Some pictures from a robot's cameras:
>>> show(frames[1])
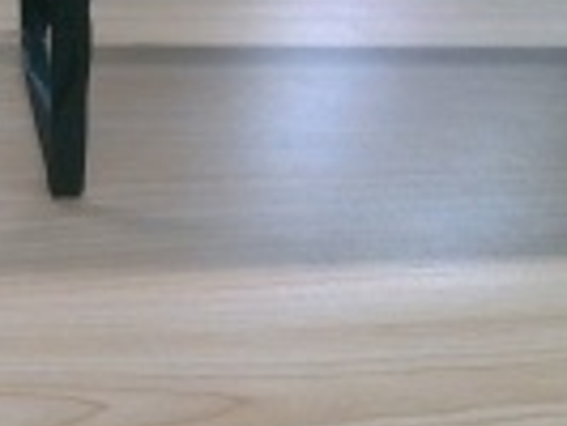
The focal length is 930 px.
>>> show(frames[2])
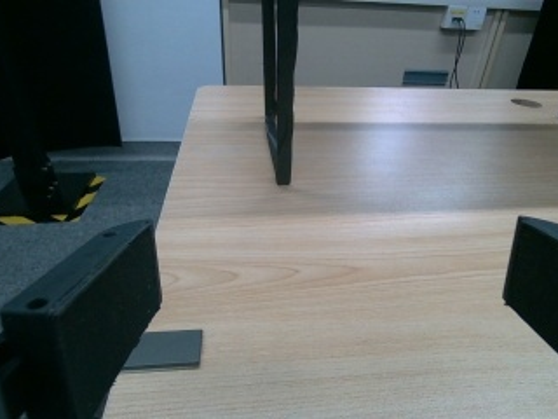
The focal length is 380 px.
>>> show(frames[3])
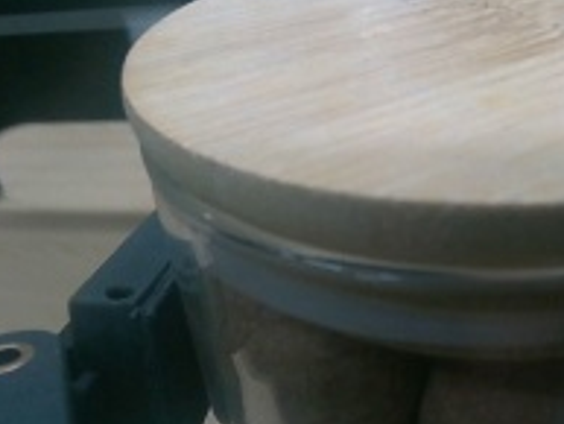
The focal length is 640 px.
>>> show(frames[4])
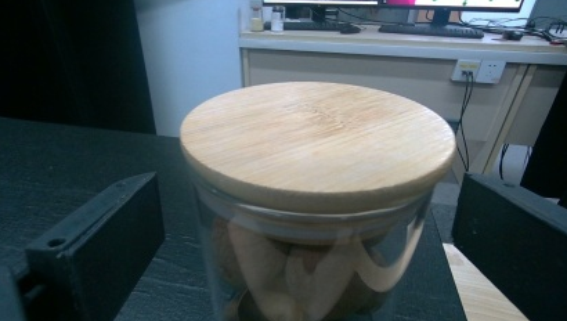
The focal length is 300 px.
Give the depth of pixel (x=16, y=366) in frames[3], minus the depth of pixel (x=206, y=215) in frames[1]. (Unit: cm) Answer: -28.0
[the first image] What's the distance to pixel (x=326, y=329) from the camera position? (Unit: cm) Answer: 29.5
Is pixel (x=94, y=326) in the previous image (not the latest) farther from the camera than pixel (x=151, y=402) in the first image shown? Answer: No
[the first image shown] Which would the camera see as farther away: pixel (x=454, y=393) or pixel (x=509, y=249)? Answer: pixel (x=509, y=249)
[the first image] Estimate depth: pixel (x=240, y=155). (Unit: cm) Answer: 40.2
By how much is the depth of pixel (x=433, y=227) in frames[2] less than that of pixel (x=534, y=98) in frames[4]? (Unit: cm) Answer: 98.0
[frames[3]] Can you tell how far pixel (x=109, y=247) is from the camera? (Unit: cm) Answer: 51.3
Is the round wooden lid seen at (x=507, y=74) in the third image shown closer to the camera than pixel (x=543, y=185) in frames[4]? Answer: Yes
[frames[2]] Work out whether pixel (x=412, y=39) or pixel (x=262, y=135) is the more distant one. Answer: pixel (x=412, y=39)
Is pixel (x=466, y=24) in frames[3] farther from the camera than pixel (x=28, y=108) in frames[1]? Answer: No
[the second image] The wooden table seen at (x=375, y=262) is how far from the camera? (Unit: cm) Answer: 26.0
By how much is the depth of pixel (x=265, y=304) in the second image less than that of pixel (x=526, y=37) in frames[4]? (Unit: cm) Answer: 105.3
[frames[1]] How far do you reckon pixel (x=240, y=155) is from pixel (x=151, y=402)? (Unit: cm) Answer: 17.0
